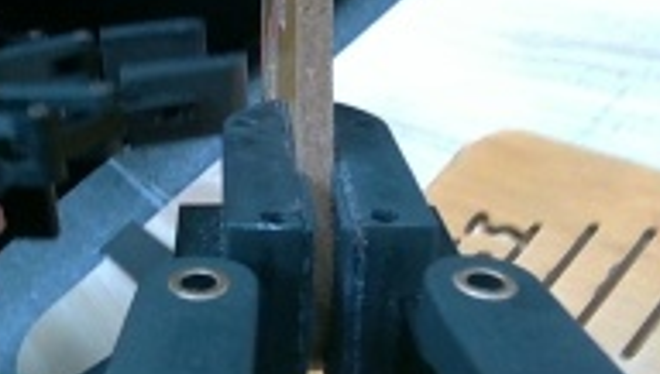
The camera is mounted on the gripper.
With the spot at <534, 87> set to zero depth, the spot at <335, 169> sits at -217 mm.
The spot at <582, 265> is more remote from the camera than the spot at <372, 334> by 153 mm.
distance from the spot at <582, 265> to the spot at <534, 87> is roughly 98 mm
